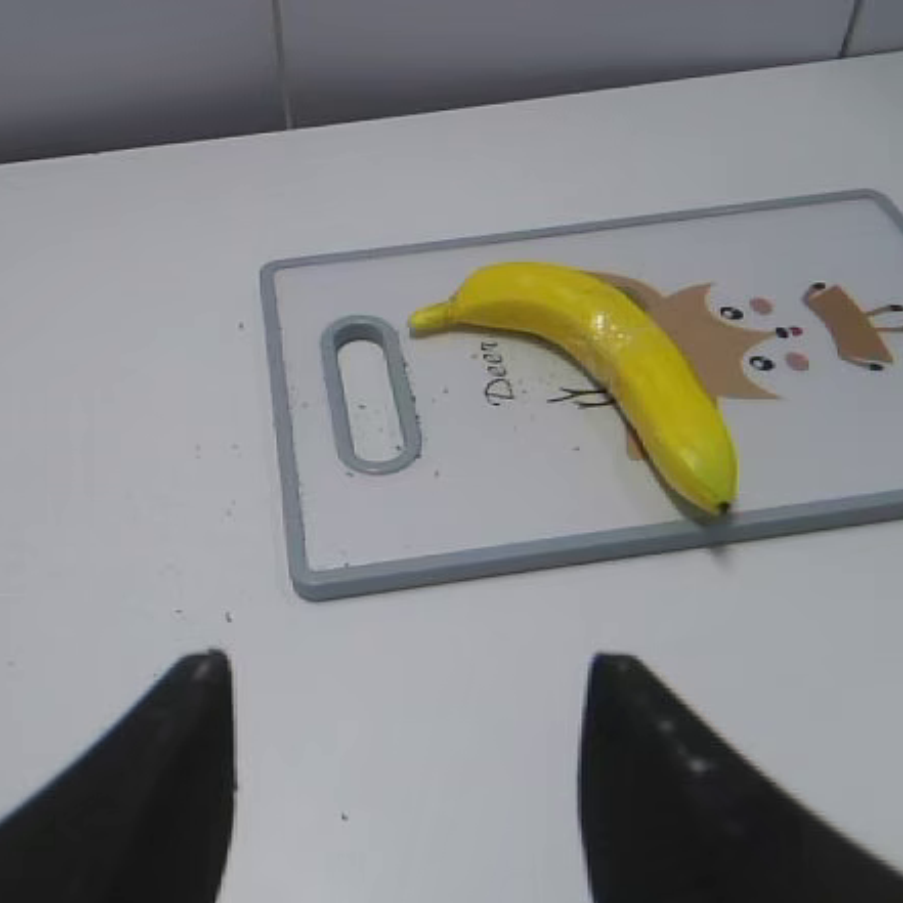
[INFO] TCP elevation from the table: 24.5 cm
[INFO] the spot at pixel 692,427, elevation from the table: 3.7 cm
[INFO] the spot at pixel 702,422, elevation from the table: 3.7 cm
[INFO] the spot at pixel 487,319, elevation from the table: 1.5 cm
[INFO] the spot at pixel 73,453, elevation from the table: 0.0 cm
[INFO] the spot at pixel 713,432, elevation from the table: 3.6 cm
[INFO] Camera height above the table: 35.6 cm
